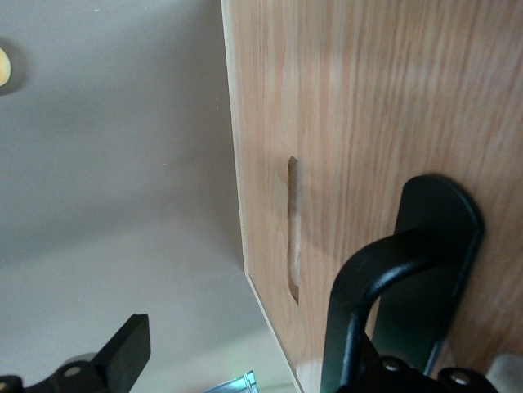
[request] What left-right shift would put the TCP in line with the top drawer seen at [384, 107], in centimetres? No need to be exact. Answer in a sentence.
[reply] I need to move sideways to line up with the top drawer seen at [384, 107], and the move is 6 centimeters to the right.
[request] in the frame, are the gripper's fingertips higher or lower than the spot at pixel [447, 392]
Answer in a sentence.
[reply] The gripper's fingertips are higher in the frame.
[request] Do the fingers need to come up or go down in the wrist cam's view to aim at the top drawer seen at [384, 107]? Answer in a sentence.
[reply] The gripper, to aim squarely at the top drawer seen at [384, 107], must move in the image up.
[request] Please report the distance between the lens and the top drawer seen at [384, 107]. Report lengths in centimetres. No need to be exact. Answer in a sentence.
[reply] The estimated depth of the top drawer seen at [384, 107] from the camera is 11 centimeters.
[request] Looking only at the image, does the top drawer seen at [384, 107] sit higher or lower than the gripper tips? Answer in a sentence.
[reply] In the image, the top drawer seen at [384, 107] appears higher than the gripper tips.
